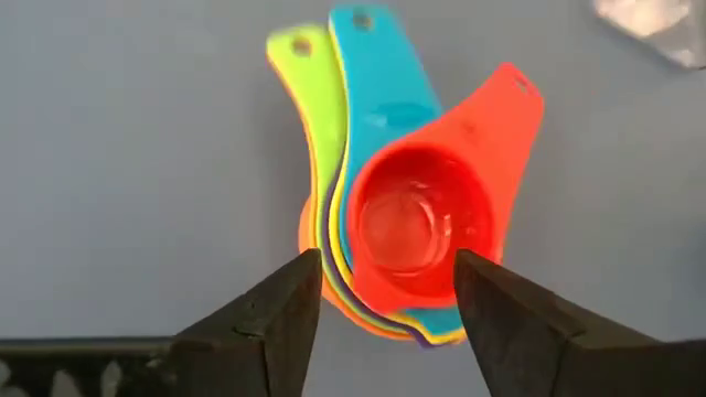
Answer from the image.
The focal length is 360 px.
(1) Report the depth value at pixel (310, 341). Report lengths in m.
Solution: It's 0.091 meters away.
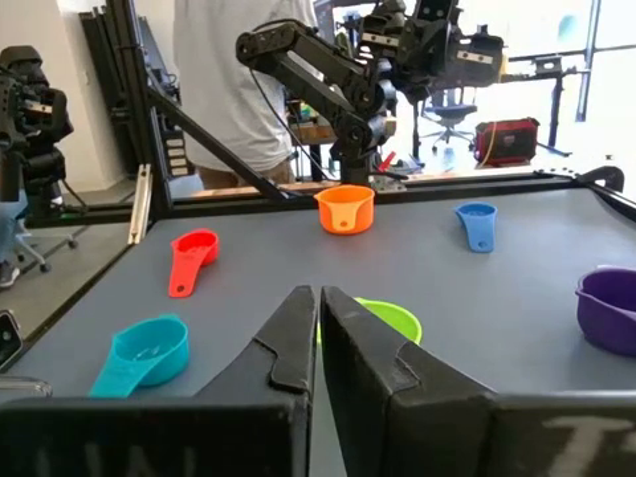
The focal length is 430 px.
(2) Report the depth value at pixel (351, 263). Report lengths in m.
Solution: It's 0.583 meters away.
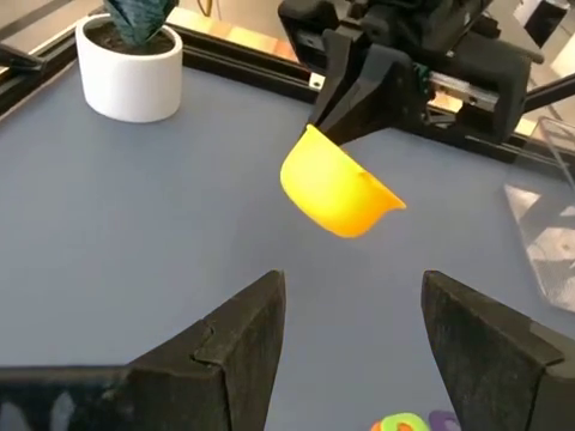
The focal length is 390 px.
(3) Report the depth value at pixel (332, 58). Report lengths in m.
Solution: It's 0.249 meters away.
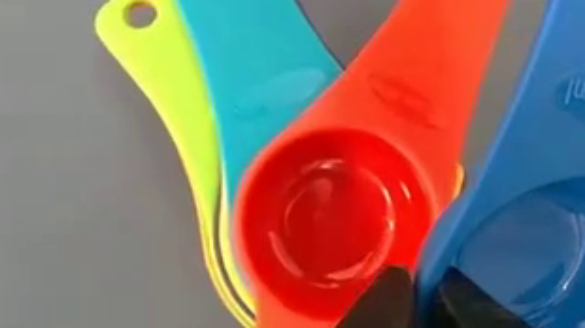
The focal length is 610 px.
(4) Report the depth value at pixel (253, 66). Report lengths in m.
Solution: It's 0.175 meters away.
